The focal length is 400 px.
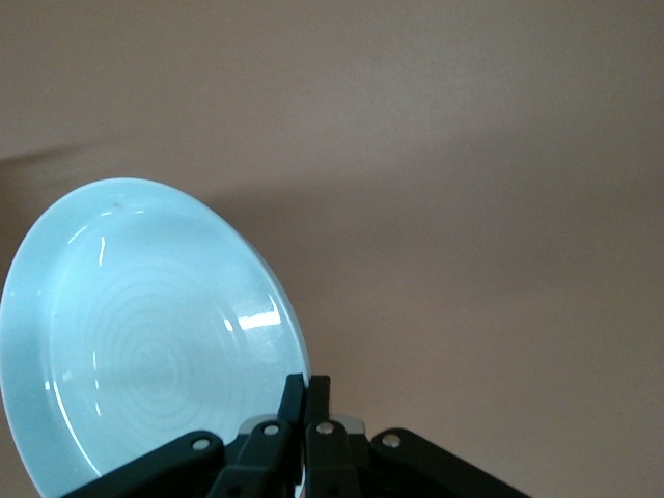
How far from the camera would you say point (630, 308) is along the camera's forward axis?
502mm

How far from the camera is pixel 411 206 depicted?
47.2cm

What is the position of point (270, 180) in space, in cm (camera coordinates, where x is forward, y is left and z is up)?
(46.5, 7.4, 8.2)

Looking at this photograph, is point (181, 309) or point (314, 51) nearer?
point (181, 309)

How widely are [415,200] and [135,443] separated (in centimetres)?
37.1

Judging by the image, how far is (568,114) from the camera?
0.45m

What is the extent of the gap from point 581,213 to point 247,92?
1.351 feet

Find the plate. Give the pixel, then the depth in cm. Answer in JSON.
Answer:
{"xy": [144, 331], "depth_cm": 18.3}

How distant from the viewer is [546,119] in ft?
1.47

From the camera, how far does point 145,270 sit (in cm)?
17.8

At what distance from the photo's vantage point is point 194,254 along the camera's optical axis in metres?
0.17

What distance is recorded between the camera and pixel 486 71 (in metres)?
0.44

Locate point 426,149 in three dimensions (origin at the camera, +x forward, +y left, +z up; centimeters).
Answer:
(45.7, -10.5, 11.5)

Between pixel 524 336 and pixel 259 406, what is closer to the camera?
pixel 259 406

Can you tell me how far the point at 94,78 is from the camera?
43.8 cm

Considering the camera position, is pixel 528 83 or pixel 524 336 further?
pixel 524 336

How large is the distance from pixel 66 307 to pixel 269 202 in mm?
298

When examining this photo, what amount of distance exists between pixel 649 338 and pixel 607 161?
0.789ft
